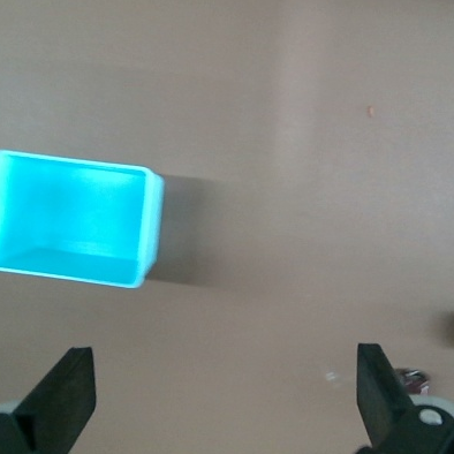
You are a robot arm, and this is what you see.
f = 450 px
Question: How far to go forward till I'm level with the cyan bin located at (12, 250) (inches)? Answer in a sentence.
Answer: The cyan bin located at (12, 250) lies ahead of the gripper tips, along the gripper axis, by 10.5 in.

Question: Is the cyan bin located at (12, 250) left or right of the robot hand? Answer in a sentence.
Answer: Relative to the gripper, the cyan bin located at (12, 250) is on the left.

